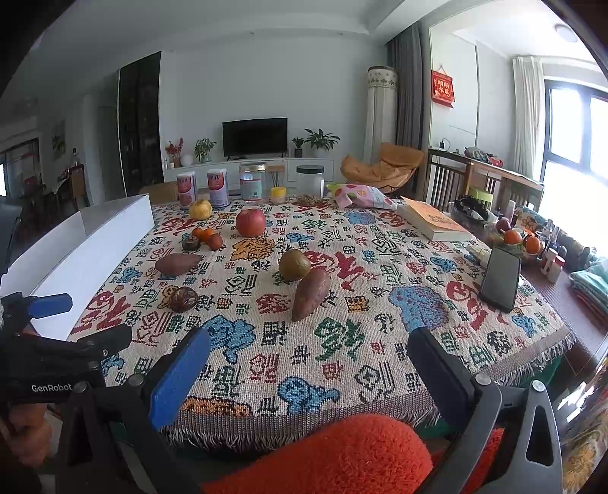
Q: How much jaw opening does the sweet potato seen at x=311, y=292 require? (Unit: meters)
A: 0.038 meters
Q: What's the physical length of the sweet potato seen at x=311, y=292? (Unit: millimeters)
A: 72 millimeters
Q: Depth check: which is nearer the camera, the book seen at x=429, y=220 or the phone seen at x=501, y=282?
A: the phone
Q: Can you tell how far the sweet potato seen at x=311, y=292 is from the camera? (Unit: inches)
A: 11.4 inches
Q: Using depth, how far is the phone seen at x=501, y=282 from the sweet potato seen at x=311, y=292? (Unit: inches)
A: 13.6 inches
